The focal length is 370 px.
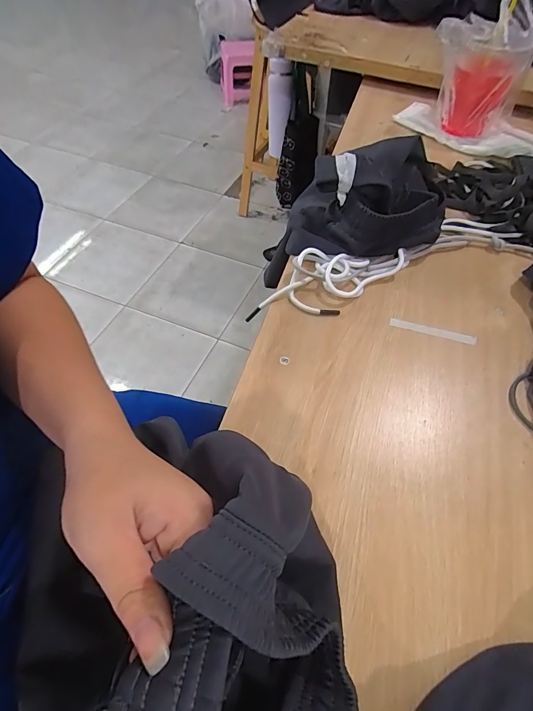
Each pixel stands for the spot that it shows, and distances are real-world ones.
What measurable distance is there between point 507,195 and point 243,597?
597mm

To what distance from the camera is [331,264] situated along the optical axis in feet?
1.54

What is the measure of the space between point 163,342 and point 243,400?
1.08 m

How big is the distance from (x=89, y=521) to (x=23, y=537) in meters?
0.17

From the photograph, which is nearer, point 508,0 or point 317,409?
point 317,409

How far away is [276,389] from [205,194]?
1.75 metres

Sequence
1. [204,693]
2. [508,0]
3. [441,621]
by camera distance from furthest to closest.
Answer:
[508,0] → [441,621] → [204,693]

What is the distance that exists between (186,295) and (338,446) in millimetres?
1270

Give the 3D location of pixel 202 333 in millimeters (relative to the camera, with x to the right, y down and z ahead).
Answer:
(-235, -84, 1411)

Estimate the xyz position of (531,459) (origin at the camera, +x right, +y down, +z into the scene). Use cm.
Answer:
(25.0, 9.7, 34.0)

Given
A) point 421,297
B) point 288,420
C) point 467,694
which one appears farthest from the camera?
point 421,297

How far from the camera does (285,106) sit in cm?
109.7

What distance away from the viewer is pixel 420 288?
469 millimetres

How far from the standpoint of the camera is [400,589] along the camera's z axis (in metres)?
0.28

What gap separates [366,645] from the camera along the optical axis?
264 mm

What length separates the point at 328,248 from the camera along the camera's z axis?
0.47 metres

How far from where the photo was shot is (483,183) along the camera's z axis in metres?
0.55

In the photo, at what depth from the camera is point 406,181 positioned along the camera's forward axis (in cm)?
51.1

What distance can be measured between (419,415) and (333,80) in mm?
1006

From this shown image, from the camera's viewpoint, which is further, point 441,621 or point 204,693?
point 441,621

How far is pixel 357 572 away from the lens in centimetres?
29.1

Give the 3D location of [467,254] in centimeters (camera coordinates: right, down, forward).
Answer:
(27.9, -14.1, 50.4)

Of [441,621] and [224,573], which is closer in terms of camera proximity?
[224,573]
